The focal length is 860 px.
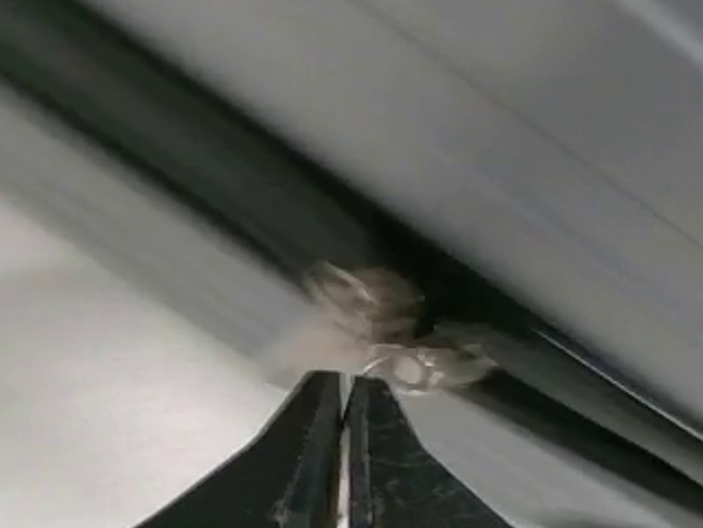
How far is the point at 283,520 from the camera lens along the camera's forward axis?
82 millimetres

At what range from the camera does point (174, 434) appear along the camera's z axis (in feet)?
0.86

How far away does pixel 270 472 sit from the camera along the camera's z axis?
96 mm

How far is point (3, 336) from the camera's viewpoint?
25.4cm

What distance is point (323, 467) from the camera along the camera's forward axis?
11.6 cm

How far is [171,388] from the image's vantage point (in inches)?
10.44

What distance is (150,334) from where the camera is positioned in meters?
0.27

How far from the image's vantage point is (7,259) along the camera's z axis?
260 millimetres

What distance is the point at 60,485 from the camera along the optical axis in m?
0.25
